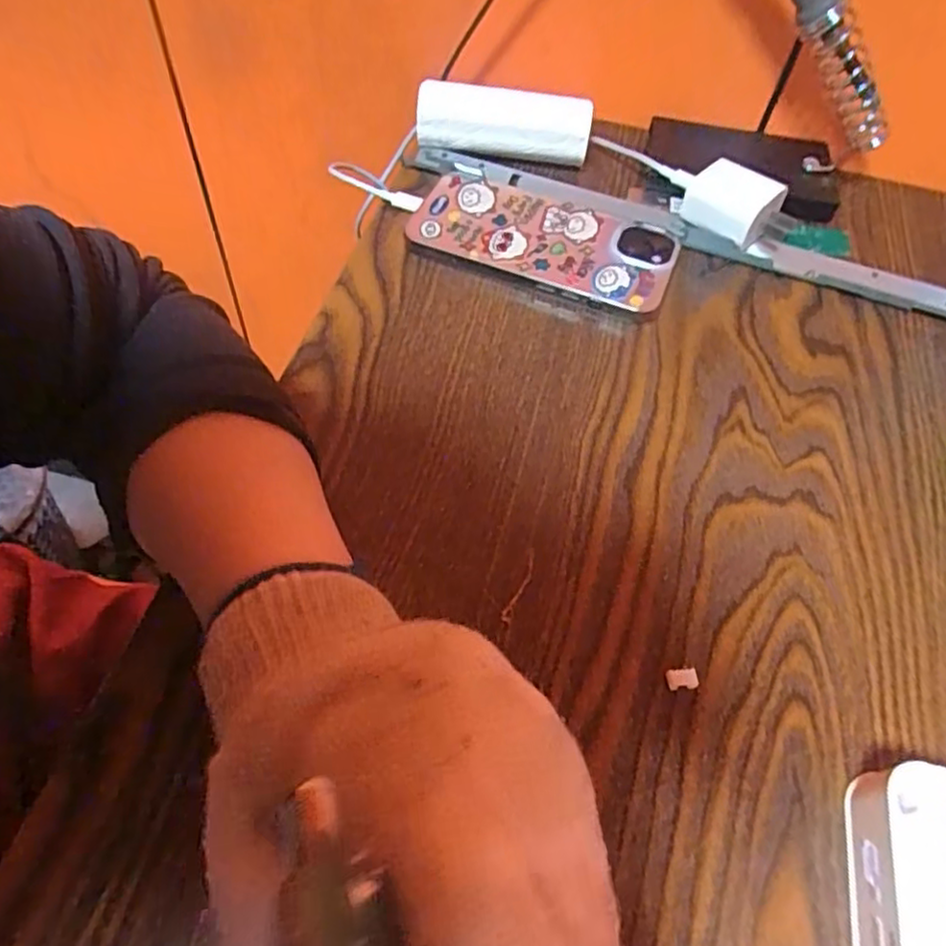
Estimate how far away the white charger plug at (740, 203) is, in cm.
38.3
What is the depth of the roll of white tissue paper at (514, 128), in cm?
41.5
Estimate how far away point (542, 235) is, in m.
0.364
